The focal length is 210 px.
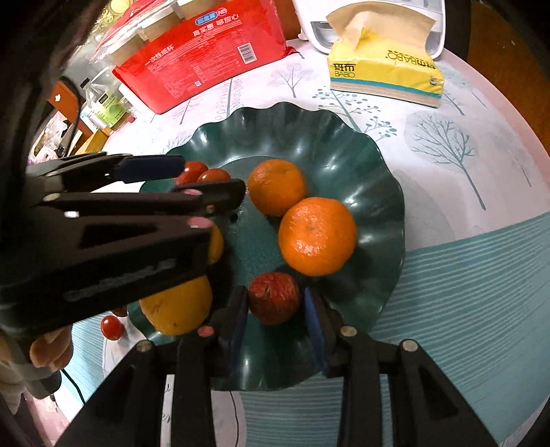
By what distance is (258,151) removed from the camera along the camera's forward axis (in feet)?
0.606

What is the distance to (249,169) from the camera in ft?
0.591

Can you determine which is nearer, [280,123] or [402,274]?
[402,274]

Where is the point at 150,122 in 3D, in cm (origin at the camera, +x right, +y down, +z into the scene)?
(-25.2, -22.8, 32.2)

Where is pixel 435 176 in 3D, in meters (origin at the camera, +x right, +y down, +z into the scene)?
(0.136, -0.051, 0.135)

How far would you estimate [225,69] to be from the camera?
10.56 inches

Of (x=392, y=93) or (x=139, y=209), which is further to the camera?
(x=392, y=93)

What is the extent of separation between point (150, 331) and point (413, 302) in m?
0.195

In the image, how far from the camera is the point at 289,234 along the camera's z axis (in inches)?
4.57

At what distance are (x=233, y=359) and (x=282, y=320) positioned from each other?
4.7cm

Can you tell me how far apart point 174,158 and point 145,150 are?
8.50 inches

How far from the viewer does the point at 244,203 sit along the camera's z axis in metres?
0.166

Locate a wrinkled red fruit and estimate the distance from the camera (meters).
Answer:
(274, 297), 0.111 meters

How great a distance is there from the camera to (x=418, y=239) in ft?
0.410

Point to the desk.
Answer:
(464, 144)

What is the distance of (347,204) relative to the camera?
0.135 meters

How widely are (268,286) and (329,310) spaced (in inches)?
1.44

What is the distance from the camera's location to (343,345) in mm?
72

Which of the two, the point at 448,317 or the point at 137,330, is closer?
the point at 448,317
